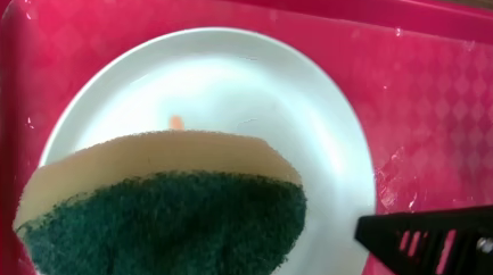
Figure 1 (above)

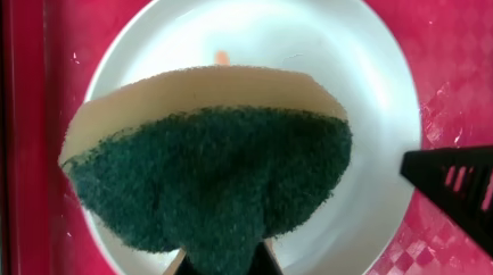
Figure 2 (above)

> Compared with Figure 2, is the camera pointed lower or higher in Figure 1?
higher
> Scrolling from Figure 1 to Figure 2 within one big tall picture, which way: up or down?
down
